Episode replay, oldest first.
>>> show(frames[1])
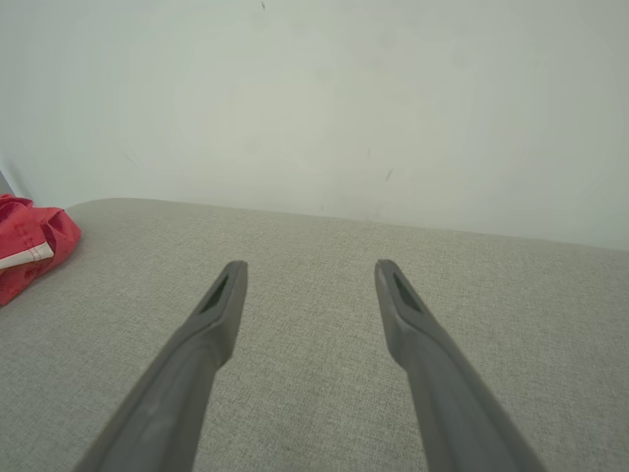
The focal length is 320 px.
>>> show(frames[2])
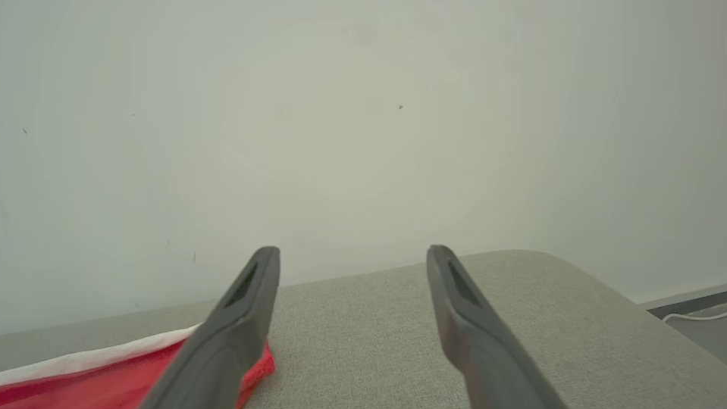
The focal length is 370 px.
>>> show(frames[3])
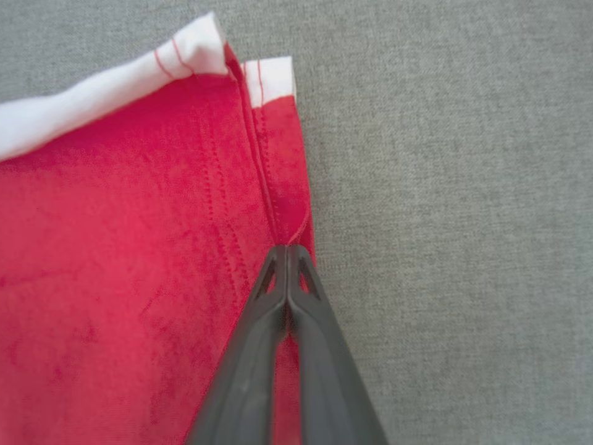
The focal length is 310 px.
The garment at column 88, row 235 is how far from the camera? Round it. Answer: ~11cm
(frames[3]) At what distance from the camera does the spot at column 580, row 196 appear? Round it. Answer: ~10cm
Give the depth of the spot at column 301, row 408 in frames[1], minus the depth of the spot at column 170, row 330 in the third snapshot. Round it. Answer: 7cm
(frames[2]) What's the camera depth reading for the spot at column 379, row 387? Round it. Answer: ~29cm
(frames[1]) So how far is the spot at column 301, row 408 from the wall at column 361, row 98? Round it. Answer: ~40cm
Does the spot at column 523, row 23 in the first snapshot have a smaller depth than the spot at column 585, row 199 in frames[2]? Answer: yes
